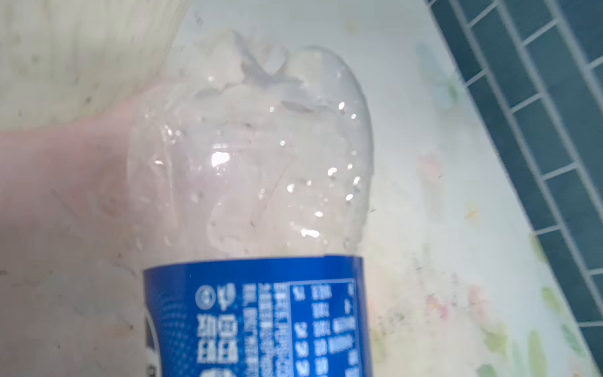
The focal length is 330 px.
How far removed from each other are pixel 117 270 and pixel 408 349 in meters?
0.20

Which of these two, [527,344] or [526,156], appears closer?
[527,344]

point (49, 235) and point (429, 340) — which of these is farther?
point (429, 340)

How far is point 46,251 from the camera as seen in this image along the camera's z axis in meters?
0.13

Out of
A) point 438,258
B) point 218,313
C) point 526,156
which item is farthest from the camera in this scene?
point 526,156

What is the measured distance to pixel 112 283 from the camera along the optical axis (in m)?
0.14

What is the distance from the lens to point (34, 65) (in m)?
0.11

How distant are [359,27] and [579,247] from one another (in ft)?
1.27

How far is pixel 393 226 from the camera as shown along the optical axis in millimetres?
284

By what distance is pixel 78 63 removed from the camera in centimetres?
12.8

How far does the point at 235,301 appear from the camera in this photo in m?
0.06

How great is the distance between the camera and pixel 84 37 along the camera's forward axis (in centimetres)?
12.0

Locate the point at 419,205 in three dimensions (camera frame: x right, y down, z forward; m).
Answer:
(0.103, 0.017, 0.317)

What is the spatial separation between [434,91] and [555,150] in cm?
19.2

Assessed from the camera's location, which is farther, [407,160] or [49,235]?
[407,160]

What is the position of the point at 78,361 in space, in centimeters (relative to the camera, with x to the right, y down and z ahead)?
(-9.5, 6.8, 12.5)

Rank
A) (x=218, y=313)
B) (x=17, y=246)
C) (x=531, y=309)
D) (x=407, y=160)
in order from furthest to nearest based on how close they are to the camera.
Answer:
(x=531, y=309) > (x=407, y=160) > (x=17, y=246) > (x=218, y=313)

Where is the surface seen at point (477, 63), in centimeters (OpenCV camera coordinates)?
(24.1, -15.6, 52.8)

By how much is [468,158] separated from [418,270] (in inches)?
6.95

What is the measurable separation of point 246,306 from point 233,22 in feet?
0.81

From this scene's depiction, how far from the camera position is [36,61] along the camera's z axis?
4.45 inches

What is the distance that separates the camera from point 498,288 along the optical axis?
1.135 feet

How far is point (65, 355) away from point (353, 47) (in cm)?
32.7
